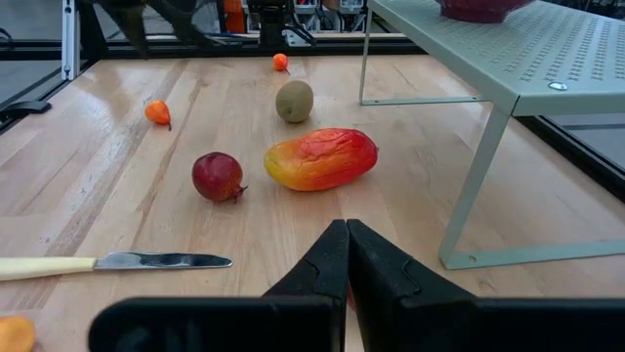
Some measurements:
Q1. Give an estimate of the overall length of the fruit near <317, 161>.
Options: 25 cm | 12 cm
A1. 12 cm

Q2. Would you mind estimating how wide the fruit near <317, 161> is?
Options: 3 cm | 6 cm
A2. 6 cm

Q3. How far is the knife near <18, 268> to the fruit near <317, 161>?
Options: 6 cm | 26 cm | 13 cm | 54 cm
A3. 26 cm

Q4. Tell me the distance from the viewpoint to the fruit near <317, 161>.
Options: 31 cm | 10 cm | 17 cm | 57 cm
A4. 31 cm

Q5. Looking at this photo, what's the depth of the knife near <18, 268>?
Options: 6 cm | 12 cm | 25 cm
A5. 25 cm

